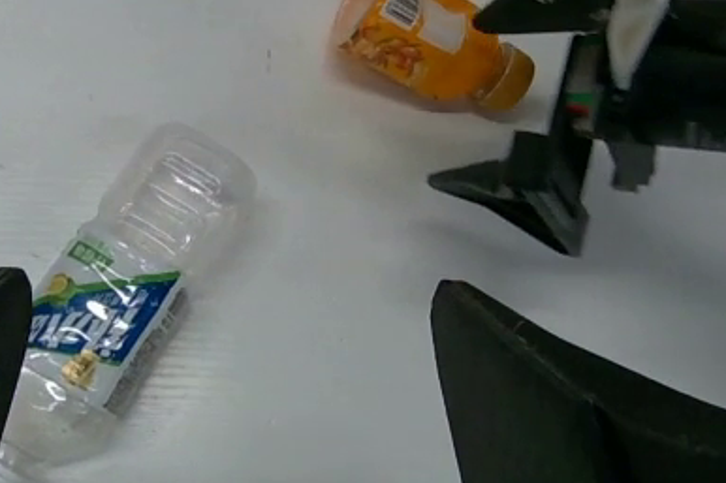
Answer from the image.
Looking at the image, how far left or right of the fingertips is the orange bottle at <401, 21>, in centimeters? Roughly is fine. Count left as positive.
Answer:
-8
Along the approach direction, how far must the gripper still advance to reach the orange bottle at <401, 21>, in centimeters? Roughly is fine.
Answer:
25
